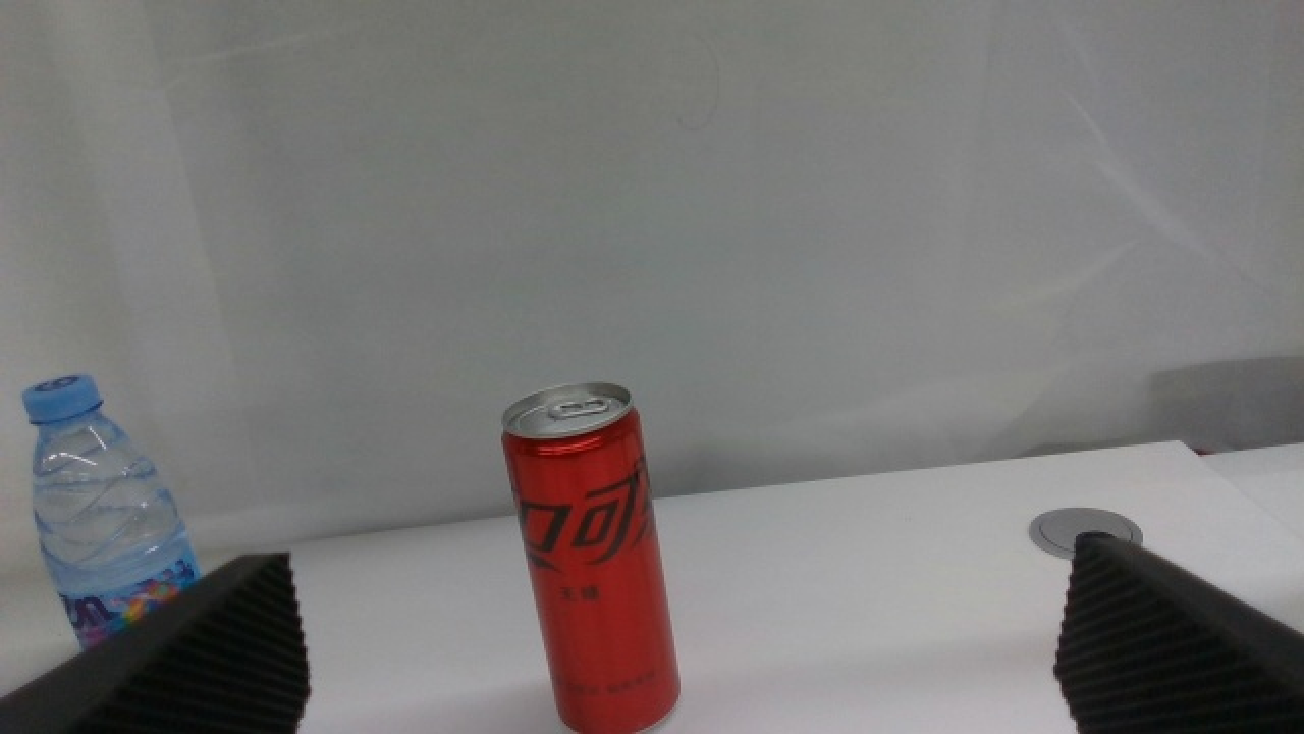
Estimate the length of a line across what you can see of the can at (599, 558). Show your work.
Real span: about 5.4 cm
Edges: (528, 571), (659, 549)
Span in the image = sqrt((659 - 528)^2 + (571 - 549)^2) = 133 px
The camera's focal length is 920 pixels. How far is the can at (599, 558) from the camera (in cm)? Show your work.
Distance from the camera = focal length * real span / span in the image = 920 * 5.4 / 133 = 37.4 cm
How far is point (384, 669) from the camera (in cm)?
46.8
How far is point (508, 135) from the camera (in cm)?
55.2
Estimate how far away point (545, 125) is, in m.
0.552
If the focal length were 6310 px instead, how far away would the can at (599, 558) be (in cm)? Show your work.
Distance from the camera = focal length * real span / span in the image = 6310 * 5.4 / 133 = 256.2 cm
